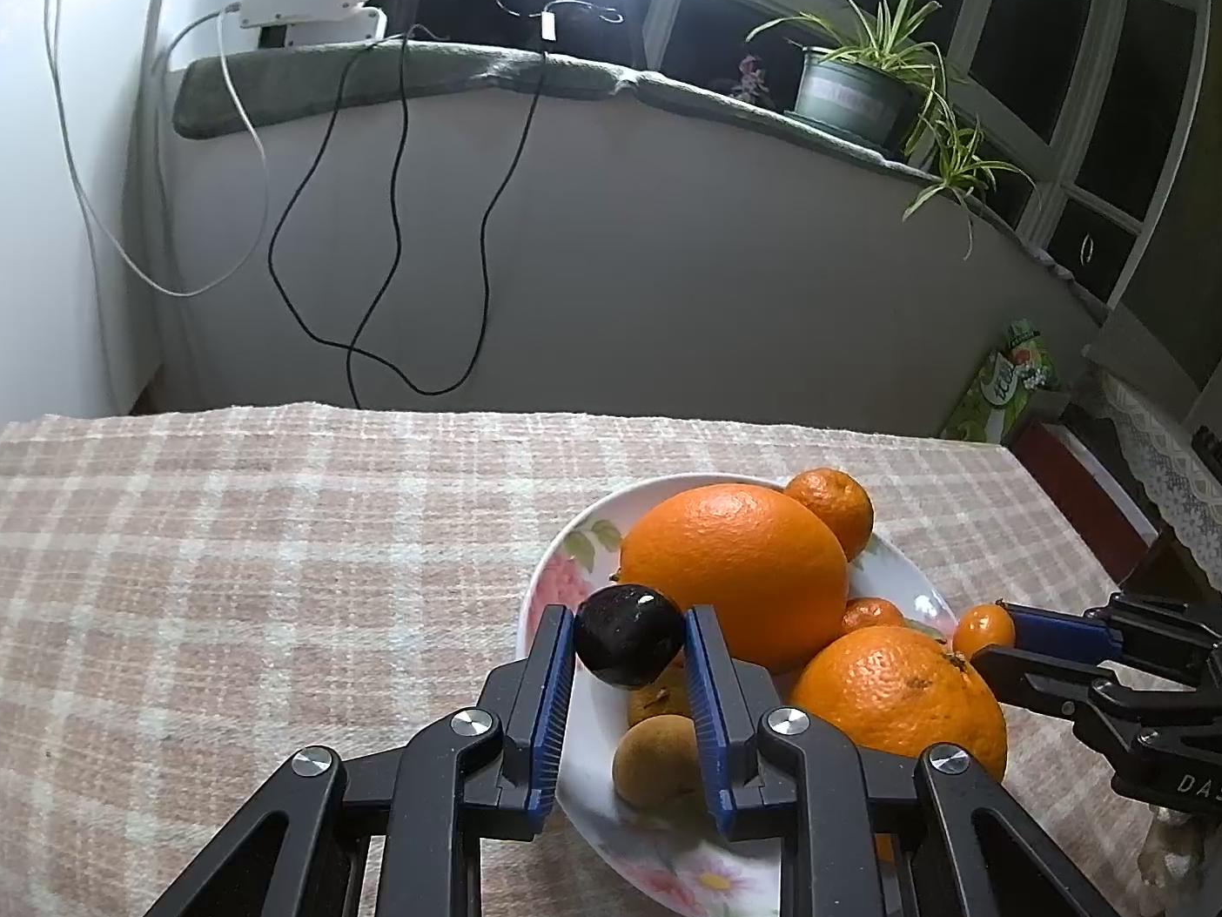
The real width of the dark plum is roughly 2.4 centimetres.
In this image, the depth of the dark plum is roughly 11.1 centimetres.
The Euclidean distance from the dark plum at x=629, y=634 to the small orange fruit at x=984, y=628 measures 12.8 centimetres.
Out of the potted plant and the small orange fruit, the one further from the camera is the potted plant.
